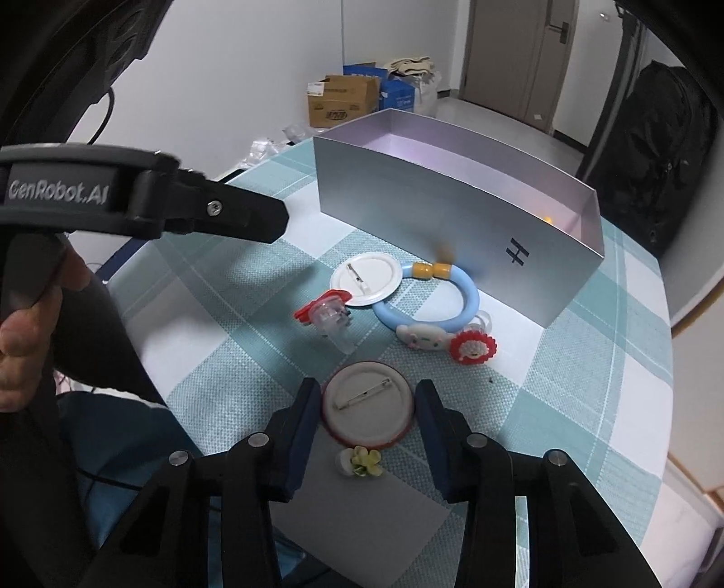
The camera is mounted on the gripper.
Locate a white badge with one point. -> (367, 278)
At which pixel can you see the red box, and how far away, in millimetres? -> I can't answer that: there isn't a red box in the photo.
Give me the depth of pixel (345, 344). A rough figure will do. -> 139 mm
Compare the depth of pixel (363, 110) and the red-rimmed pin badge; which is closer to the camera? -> the red-rimmed pin badge
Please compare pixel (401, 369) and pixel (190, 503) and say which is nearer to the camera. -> pixel (190, 503)
